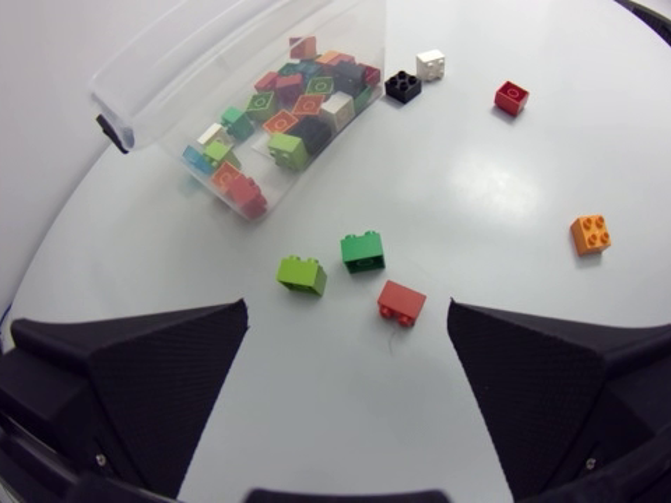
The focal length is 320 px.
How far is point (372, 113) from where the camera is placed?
33.5 centimetres

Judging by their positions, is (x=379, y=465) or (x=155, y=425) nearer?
(x=155, y=425)

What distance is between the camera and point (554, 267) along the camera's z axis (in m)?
0.234

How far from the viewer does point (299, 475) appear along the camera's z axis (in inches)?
8.48

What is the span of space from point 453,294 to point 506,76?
301 millimetres

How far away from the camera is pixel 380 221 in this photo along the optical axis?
0.933ft

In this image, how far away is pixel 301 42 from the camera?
0.197 m

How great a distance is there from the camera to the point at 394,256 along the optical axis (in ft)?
0.885

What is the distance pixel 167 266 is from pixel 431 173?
295mm

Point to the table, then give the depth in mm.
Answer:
(491, 271), 247 mm

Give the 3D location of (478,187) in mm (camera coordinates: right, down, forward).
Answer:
(137, -59, 276)

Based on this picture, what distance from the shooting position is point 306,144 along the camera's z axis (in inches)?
11.52

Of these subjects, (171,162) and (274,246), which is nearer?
(274,246)

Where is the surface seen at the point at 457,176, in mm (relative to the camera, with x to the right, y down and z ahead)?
(119, -72, 285)

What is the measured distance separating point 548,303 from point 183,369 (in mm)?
269

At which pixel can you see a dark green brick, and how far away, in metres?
(362,250), 0.244 metres

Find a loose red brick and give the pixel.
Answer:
(400, 302)

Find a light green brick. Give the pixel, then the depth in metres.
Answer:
(301, 274), 0.247 metres

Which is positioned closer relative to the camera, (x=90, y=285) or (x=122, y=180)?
(x=90, y=285)

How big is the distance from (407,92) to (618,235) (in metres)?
0.281

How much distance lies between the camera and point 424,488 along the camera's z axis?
193 millimetres
